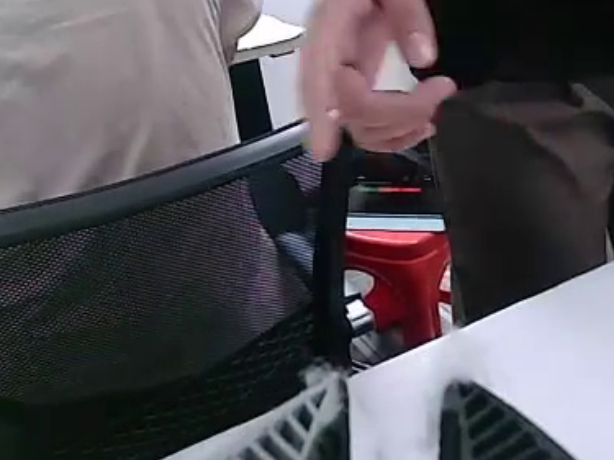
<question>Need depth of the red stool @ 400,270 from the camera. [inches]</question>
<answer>About 57.1 inches.</answer>
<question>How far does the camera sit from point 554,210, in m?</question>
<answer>About 0.751 metres.</answer>
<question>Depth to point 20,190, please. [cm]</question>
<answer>About 76.7 centimetres.</answer>
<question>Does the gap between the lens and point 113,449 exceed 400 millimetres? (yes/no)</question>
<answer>Yes.</answer>
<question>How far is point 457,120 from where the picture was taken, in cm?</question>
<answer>About 74.1 centimetres.</answer>
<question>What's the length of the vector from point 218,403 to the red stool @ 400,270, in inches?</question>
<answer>About 27.2 inches.</answer>
